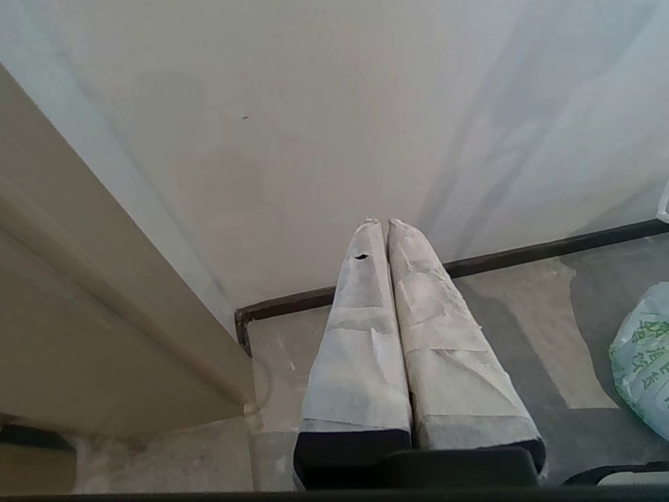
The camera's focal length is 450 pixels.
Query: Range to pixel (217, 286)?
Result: approximately 64.3 centimetres
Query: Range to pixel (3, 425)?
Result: approximately 53.4 centimetres
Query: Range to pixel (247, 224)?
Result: approximately 53.4 centimetres
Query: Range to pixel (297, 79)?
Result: approximately 36.9 centimetres
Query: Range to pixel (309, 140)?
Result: approximately 43.3 centimetres
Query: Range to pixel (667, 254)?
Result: approximately 79.3 centimetres
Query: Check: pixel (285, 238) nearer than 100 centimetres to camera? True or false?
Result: true
